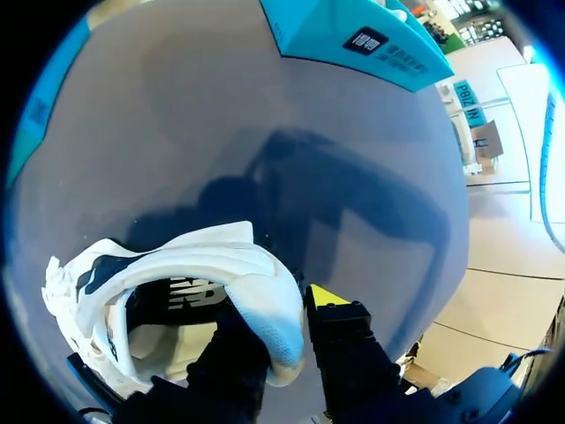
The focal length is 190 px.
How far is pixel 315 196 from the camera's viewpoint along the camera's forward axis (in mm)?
208

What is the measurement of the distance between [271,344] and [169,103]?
228 millimetres

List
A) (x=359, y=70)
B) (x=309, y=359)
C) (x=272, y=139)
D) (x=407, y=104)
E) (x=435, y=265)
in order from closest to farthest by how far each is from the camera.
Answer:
(x=272, y=139) → (x=309, y=359) → (x=359, y=70) → (x=407, y=104) → (x=435, y=265)

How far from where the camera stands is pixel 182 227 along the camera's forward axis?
0.502 ft

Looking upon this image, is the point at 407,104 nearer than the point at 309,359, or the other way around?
the point at 309,359

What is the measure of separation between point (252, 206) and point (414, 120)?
1.267 ft

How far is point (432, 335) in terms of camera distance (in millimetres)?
1525

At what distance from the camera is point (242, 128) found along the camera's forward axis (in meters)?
0.174

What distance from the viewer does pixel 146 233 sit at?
0.451 ft

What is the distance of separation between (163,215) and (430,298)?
1.788 ft

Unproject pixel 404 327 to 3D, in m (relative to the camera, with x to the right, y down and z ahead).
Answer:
(0.238, 0.239, 0.299)

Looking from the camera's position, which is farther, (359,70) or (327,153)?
(359,70)

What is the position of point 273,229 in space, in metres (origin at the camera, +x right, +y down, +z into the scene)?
(-0.022, 0.012, 0.189)

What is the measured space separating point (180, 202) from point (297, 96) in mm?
182

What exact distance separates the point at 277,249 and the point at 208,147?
126 mm

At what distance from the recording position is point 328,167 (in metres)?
0.215

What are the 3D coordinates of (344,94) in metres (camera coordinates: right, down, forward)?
(0.074, -0.182, 0.227)

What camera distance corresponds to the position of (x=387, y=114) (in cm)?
26.5

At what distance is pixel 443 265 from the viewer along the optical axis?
365mm

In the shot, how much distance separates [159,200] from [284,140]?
14.5 cm

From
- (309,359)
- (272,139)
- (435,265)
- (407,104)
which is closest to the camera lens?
(272,139)

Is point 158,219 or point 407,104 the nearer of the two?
point 158,219

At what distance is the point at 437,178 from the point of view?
1.114 feet
